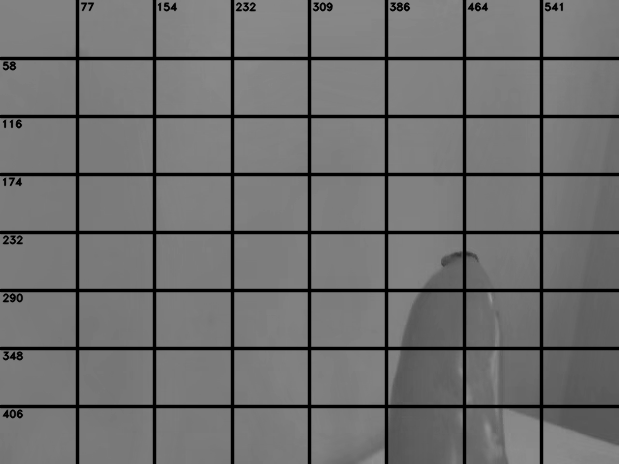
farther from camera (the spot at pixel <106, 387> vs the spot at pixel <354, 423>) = the spot at pixel <354, 423>
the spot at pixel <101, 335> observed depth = 33 cm
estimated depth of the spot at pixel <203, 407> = 40 cm
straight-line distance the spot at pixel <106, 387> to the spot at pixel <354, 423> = 28 cm
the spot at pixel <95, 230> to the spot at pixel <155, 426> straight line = 14 cm
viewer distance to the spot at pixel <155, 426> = 37 cm
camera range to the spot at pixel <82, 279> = 31 cm
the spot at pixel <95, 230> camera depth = 31 cm
